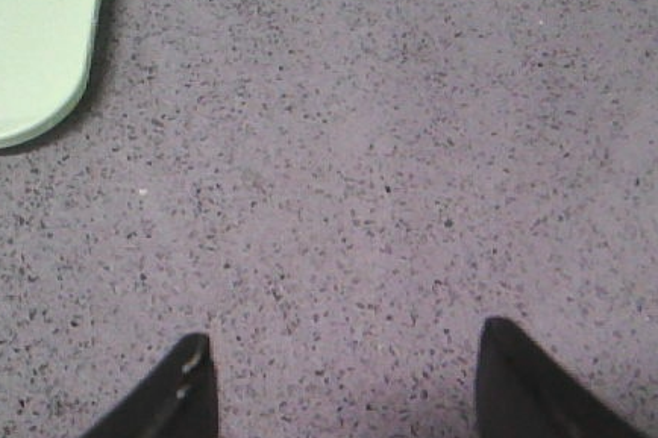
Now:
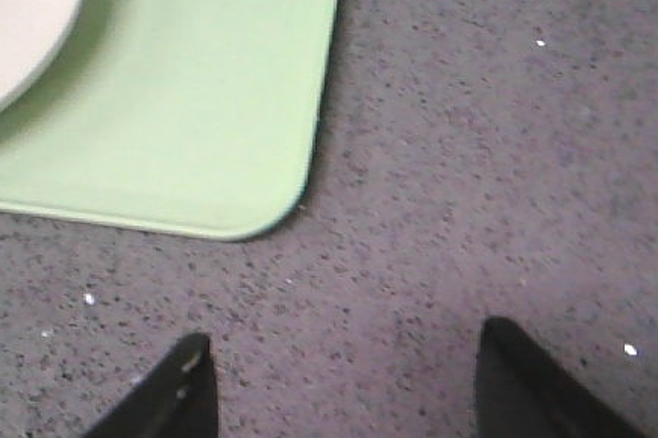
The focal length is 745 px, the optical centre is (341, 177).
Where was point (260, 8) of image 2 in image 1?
out of view
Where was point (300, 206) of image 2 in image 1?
[87, 108]
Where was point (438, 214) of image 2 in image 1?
[233, 92]
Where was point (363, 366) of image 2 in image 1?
[162, 240]
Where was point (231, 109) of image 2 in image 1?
[9, 35]
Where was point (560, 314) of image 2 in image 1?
[362, 157]
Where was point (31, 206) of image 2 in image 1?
out of view
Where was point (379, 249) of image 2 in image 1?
[174, 132]
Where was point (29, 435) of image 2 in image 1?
out of view
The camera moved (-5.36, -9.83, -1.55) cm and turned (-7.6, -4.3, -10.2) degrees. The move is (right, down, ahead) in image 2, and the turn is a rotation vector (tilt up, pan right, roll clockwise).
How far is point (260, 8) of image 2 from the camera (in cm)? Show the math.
Match in image 1: out of view, so can't triangulate
Estimated depth ≈ 37.2 cm
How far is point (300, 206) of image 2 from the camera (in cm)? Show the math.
Match in image 1: (87, 108)
Lens distortion: small
Corrected for the turn = (87, 108) rotated by (7.6, 4.3, 10.2) degrees = (167, -30)
Disparity in y = -30 − 206 = -236 px
Pixels from centre = -30 − 177 = -207 px
Depth = (focal length × move down − pixels from centre × move ahead) / disparity = (745 × (-9.83) − (-207) × (-1.55)) / (-236) = (-7323.35 − 320.85) / (-236) = -7644.2 / (-236) = 32.4 cm
